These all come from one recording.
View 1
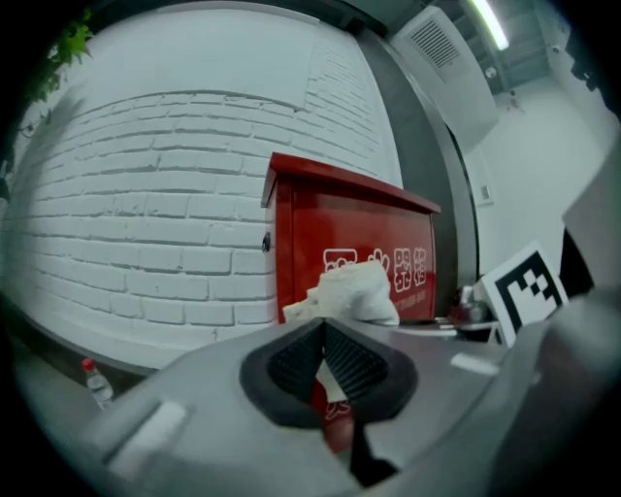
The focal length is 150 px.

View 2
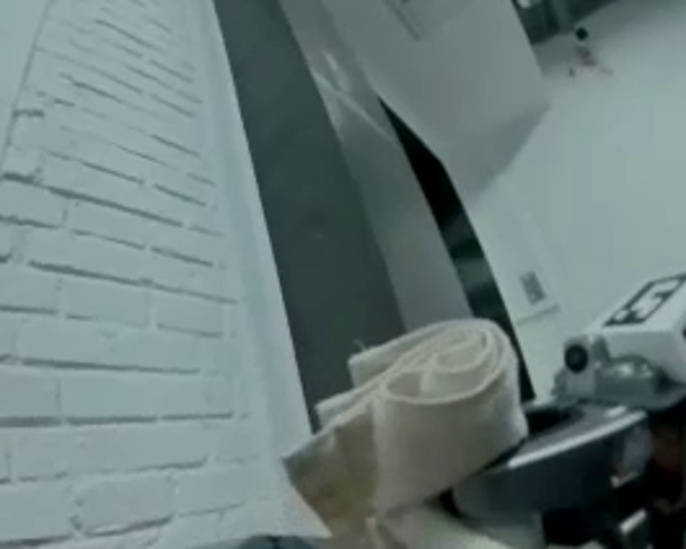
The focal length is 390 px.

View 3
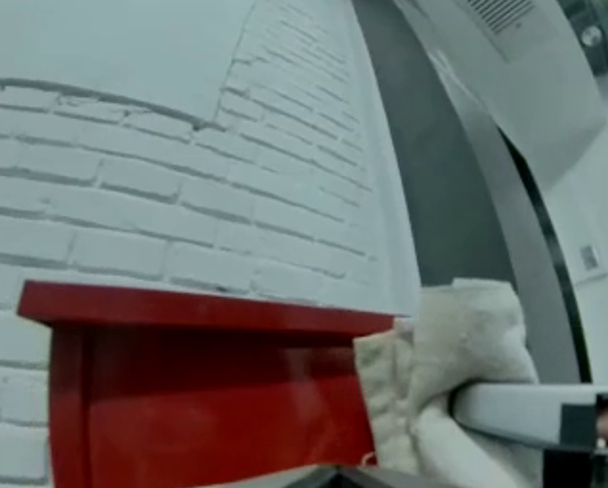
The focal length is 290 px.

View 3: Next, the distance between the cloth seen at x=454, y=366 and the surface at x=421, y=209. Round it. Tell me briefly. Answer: Straight line: 58 cm.
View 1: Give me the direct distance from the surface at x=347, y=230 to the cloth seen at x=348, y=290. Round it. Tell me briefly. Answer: ~8 cm
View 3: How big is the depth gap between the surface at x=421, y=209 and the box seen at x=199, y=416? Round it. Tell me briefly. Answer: By about 53 cm.
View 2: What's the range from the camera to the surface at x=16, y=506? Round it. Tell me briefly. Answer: I'd say 24 cm.
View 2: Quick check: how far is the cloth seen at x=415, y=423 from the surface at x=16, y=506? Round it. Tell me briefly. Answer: About 38 cm apart.
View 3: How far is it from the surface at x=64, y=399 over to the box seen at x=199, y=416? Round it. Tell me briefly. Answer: Around 7 cm, point to point.
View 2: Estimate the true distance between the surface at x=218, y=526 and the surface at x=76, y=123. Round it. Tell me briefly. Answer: approx 65 cm
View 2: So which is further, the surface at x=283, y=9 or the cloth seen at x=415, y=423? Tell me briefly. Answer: The surface at x=283, y=9 is farther.
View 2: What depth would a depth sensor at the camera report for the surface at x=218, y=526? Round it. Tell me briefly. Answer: About 41 cm.
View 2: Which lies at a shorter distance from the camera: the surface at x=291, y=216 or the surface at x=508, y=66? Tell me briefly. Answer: The surface at x=291, y=216 is in front.
